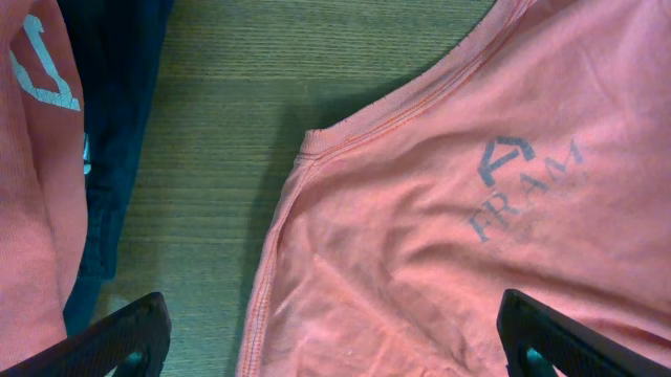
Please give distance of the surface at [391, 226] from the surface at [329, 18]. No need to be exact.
around 14 centimeters
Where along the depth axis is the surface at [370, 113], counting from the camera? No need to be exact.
around 22 centimeters
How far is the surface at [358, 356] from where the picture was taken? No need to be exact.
around 22 centimeters
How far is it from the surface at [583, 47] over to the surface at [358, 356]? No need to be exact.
around 26 centimeters
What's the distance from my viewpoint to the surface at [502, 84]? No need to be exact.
around 23 centimeters
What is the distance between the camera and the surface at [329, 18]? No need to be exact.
around 22 centimeters
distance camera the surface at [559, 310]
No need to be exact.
around 24 centimeters
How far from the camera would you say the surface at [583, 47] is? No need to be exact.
around 24 centimeters
